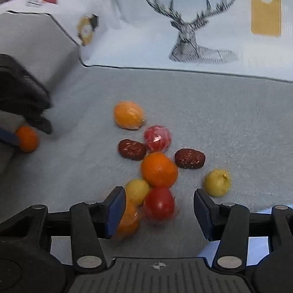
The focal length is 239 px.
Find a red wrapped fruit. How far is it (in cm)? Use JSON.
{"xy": [157, 139], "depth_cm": 26.2}
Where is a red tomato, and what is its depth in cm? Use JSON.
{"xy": [159, 204], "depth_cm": 20.7}
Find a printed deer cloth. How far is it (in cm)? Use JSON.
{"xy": [226, 20], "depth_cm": 41.3}
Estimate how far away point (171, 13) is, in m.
0.451
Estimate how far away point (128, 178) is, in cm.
25.5
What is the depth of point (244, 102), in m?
0.315
